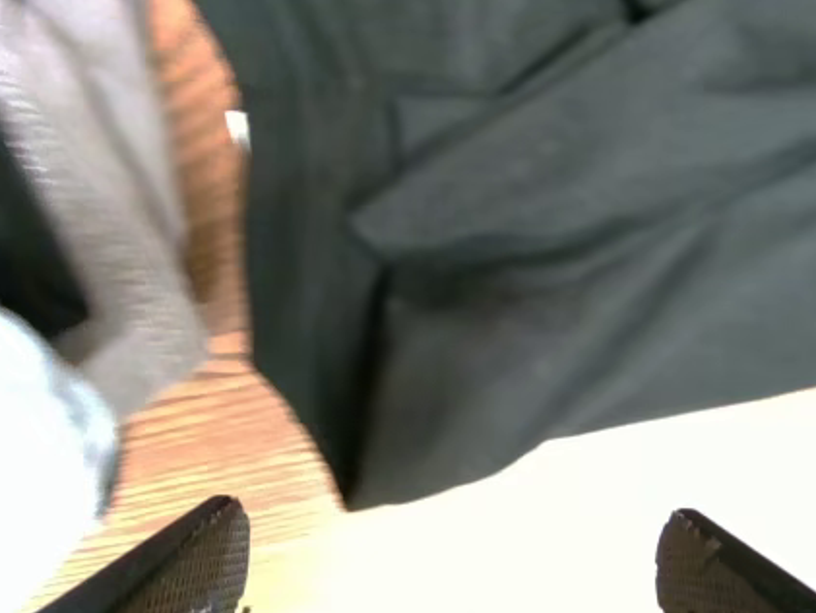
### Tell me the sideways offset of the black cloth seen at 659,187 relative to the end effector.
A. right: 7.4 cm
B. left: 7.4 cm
A

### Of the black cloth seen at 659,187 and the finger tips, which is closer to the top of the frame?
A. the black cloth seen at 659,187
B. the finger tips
A

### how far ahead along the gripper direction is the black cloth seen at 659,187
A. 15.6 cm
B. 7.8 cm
A

